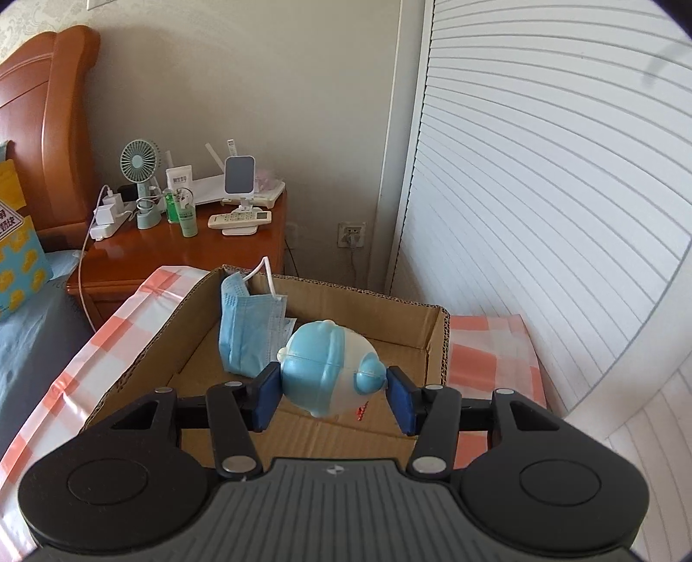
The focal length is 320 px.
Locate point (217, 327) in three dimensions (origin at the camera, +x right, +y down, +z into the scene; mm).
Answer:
(-137, 34, 352)

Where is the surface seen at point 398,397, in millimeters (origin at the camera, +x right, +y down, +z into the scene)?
(22, 36, 109)

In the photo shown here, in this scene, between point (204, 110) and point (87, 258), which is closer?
point (87, 258)

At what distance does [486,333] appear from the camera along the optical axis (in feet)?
1.25

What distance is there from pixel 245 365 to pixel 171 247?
1.409ft

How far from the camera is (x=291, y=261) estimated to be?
3.411ft

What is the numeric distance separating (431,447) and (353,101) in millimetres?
853

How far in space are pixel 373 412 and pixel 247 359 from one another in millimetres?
126

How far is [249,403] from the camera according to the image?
0.09 metres

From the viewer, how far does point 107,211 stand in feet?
1.94

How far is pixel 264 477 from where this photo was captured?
52mm

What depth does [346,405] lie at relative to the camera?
0.13 m

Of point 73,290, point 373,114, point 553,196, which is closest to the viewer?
point 553,196

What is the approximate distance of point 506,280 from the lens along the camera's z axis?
0.44 m

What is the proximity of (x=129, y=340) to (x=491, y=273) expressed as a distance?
53.8 centimetres

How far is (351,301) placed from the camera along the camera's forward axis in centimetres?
32.7

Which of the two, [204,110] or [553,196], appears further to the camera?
[204,110]

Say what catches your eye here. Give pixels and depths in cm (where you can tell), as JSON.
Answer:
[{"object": "mask", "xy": [249, 329], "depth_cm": 27.7}, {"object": "open cardboard box", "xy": [437, 342]}]
